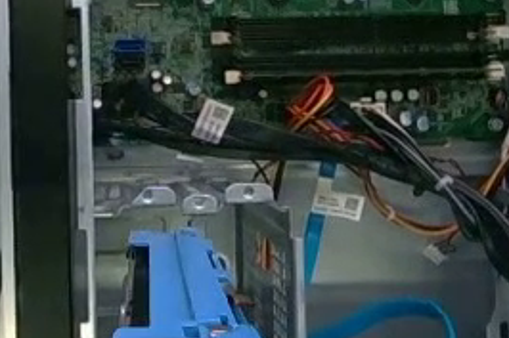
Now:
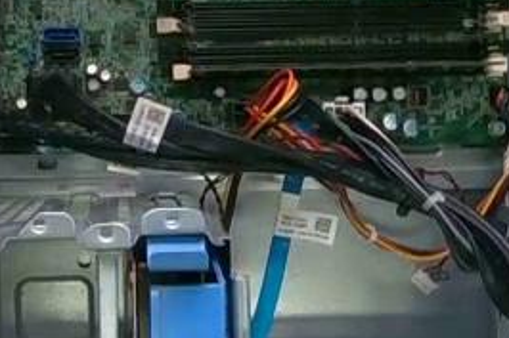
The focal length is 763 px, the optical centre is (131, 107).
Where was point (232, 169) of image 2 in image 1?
[278, 157]
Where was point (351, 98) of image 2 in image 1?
[373, 98]
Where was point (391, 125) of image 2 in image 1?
[406, 121]
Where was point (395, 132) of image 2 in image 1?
[410, 127]
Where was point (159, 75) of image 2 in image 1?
[211, 79]
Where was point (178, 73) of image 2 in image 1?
[230, 78]
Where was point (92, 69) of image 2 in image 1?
[156, 75]
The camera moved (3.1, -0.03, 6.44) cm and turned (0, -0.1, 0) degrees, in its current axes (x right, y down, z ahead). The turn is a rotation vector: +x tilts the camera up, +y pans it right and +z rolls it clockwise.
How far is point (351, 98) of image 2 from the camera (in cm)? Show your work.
Match in image 1: (373, 98)
Lens distortion: small
Corrected for the turn = (373, 98) rotated by (0, 0.1, 0) degrees = (374, 98)
Disparity in x = 374 − 351 = 23 px
Pixels from centre = 374 − 131 = 243 px
Depth = (focal length × move right − pixels from centre × move ahead) / disparity = (763 × 3.1 − 243 × 6.44) / 23 = (2365.3 − 1564.92) / 23 = 800.38 / 23 = 34.8 cm
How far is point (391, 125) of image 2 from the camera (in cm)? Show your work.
Match in image 1: (406, 121)
Lens distortion: small
Corrected for the turn = (406, 121) rotated by (0, 0.1, 0) degrees = (408, 121)
Disparity in x = 408 − 391 = 17 px
Pixels from centre = 408 − 131 = 277 px
Depth = (focal length × move right − pixels from centre × move ahead) / disparity = (763 × 3.1 − 277 × 6.44) / 17 = (2365.3 − 1783.88) / 17 = 581.42 / 17 = 34.2 cm
